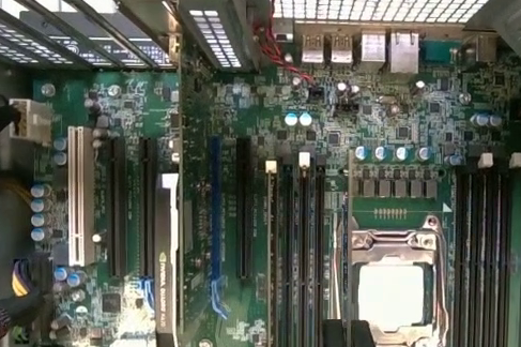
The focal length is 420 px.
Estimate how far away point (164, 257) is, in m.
0.206
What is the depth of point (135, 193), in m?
0.272
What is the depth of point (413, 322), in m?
0.277
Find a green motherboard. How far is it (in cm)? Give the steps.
Location: (294, 175)
Edges: (54, 256), (520, 220)
Size in the image = √((520 - 54)² + (256 - 220)²) = 467 px
Actual size ≈ 30.7 cm
Distance = focal length · actual size / size in the image = 420 · 30.7 / 467 = 27.6 cm
